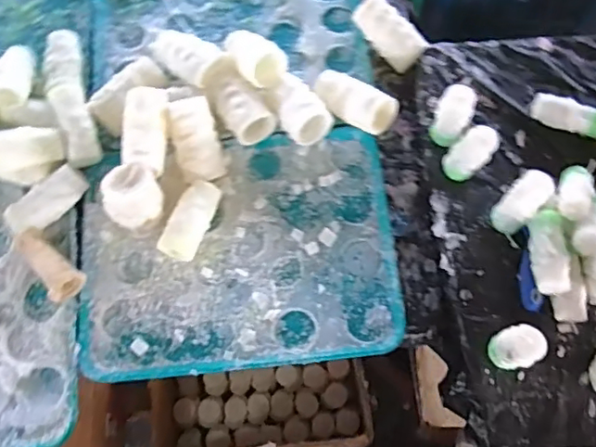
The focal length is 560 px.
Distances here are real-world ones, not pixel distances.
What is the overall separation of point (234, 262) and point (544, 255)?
412 millimetres

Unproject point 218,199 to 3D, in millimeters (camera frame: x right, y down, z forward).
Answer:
(-115, -34, 814)

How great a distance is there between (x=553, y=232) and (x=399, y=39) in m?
0.369

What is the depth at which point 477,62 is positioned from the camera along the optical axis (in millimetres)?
849

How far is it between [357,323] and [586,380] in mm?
295

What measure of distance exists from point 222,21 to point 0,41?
367 millimetres

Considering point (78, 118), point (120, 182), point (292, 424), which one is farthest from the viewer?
point (292, 424)

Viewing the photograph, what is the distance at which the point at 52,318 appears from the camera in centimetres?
77.2

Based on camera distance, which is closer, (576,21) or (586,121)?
(586,121)

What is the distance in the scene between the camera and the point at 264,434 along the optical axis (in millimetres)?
1273

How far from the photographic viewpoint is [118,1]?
951 mm

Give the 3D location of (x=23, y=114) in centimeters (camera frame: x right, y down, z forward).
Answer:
(-42.2, -16.7, 87.3)

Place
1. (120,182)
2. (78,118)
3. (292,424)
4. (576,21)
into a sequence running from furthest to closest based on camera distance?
(576,21) > (292,424) > (78,118) > (120,182)

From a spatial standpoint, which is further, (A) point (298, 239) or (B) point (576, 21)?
(B) point (576, 21)

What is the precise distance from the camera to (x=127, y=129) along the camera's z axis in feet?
2.558

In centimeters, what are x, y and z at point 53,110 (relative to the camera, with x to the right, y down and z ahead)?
(-35.7, -16.4, 82.8)

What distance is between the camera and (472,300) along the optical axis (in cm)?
73.3

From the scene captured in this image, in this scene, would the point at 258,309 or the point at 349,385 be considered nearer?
the point at 258,309

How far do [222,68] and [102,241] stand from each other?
0.306 metres

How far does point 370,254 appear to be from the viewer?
0.800 metres

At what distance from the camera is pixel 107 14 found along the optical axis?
939mm

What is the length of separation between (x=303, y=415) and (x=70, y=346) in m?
0.682

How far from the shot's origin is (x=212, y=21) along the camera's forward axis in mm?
937
